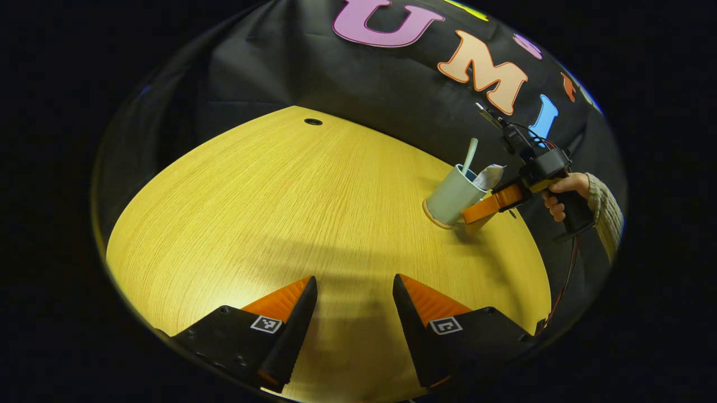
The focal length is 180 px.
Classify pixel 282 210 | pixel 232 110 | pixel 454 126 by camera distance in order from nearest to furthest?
pixel 282 210, pixel 232 110, pixel 454 126

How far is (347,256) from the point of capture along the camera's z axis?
7.76 inches

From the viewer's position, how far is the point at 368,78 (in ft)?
1.394

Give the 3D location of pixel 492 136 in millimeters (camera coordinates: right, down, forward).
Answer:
(499, -285, 490)

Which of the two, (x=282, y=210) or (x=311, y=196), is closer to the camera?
(x=282, y=210)

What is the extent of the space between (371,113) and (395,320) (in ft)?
1.977

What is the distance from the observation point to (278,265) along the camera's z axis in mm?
157

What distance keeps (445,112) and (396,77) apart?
0.206 m

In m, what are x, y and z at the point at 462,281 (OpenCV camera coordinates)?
(0.163, 0.141, 0.222)

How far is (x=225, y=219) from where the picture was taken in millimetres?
163

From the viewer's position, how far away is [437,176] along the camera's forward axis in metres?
0.474

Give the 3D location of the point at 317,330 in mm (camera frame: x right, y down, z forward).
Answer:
(-37, 131, 121)

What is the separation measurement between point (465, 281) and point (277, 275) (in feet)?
0.887

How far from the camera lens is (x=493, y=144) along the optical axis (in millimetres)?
511

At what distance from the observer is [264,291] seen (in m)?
0.129

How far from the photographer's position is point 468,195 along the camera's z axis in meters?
0.260

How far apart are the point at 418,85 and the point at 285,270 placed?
0.615 meters

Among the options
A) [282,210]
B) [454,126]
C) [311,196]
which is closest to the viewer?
[282,210]

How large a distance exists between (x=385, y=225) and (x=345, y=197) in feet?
0.249

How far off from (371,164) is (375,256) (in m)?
0.237

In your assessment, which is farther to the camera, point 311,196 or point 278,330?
point 311,196

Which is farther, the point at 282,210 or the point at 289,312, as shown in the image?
the point at 282,210

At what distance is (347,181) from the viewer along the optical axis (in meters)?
0.302
